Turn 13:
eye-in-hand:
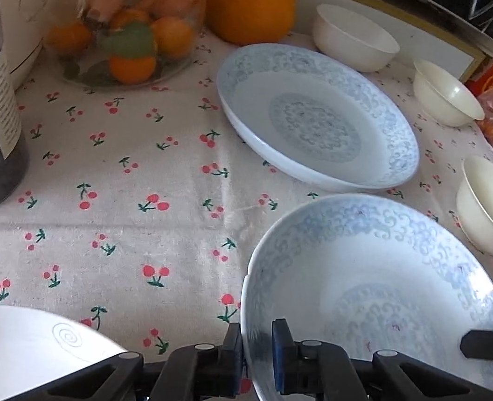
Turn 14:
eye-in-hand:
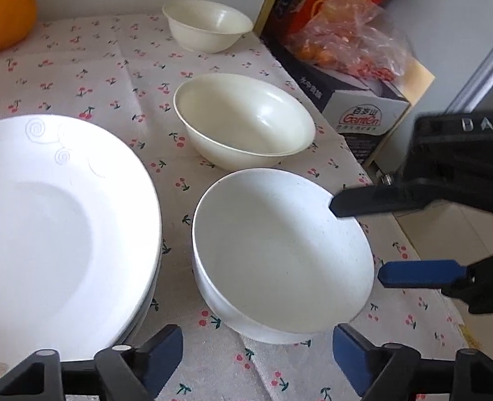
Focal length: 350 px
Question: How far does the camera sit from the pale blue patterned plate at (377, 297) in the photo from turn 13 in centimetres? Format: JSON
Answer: {"answer_cm": 18.7}

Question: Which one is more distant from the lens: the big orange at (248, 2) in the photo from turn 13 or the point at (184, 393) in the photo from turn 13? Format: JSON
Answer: {"answer": "big orange at (248, 2) in the photo from turn 13"}

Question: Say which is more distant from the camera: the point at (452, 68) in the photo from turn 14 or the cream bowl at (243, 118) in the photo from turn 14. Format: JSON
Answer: {"answer": "point at (452, 68) in the photo from turn 14"}

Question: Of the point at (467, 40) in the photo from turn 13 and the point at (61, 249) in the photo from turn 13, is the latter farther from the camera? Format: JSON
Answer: {"answer": false}

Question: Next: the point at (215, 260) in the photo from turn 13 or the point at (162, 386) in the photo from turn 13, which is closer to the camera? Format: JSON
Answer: {"answer": "point at (162, 386) in the photo from turn 13"}

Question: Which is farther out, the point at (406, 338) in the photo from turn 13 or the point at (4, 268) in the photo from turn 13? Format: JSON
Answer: {"answer": "point at (406, 338) in the photo from turn 13"}

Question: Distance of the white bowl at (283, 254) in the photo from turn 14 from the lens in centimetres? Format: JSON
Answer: {"answer_cm": 21.1}

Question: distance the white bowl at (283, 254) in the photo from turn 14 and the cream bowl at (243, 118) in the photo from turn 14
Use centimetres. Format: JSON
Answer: {"answer_cm": 15.5}

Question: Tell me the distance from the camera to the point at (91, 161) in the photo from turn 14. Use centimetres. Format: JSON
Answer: {"answer_cm": 20.3}

